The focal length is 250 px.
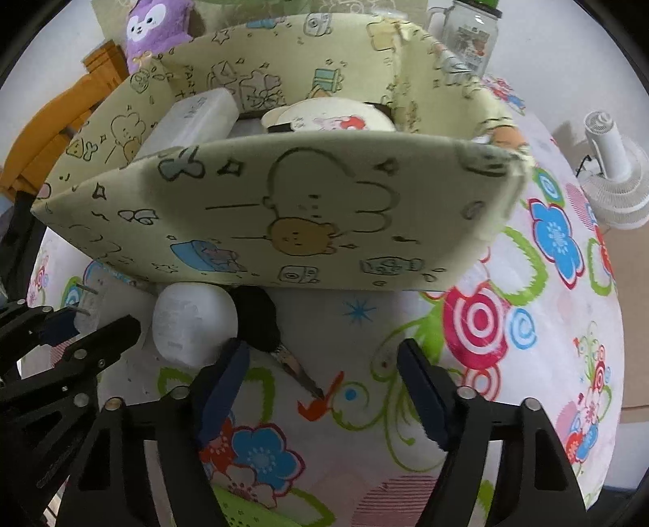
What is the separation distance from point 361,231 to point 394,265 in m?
0.028

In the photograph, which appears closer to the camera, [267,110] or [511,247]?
[511,247]

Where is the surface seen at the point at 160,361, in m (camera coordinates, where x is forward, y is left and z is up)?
(0.124, 0.099, -0.051)

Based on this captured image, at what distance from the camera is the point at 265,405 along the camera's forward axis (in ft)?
0.379

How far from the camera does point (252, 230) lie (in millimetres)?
67

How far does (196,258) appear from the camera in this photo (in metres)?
0.090

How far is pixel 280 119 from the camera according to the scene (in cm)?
12.8

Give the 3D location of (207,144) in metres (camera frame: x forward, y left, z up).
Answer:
(0.043, 0.024, 0.028)

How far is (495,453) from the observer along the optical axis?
9.7 centimetres

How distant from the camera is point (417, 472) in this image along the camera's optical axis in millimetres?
99

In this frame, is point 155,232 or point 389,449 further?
point 389,449

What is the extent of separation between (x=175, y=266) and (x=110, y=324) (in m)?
0.052

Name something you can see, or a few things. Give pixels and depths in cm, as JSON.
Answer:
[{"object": "black key", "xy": [260, 320], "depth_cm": 12.7}]

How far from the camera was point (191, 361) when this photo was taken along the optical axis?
105 millimetres

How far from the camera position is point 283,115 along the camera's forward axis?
0.426 ft

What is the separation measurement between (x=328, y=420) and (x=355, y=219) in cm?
10.1

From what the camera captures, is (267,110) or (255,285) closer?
(255,285)

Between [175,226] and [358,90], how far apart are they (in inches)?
6.41
